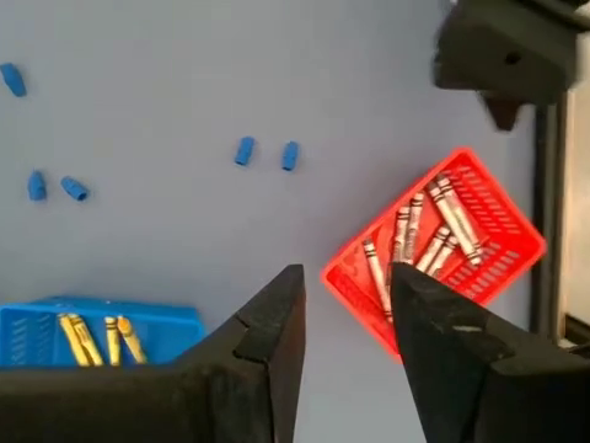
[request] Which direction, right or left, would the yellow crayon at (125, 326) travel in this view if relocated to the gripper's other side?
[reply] right
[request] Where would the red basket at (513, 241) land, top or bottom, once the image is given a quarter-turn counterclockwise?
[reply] top
